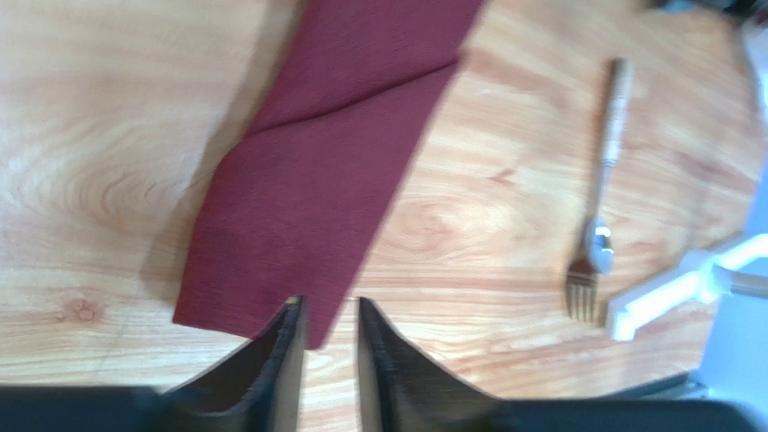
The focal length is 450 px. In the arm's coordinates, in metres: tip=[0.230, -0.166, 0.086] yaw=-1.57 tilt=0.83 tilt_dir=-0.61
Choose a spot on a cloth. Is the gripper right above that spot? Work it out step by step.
Cloth: pixel (307, 178)
Spot straight below the gripper: (261, 269)
Error right in the image ≈ 0.020 m
Error up in the image ≈ 0.040 m
Image right, in the arm's axes = (cos(yaw), sin(yaw)) = (cos(-1.57), sin(-1.57)) = (0.001, -1.000)
Image up, in the arm's axes = (-sin(yaw), cos(yaw)) = (1.000, 0.001)
Move = error right × image right + error up × image up = 0.020 × (0.001, -1.000) + 0.040 × (1.000, 0.001) = (0.040, -0.020) m
Goal = tip + move = (0.230, -0.166) + (0.040, -0.020) = (0.270, -0.186) m
Distance to move = √(0.040² + (-0.020)²) = 0.045 m
Lined up (within 0.02 m)? 0.045 ≥ 0.02, so no
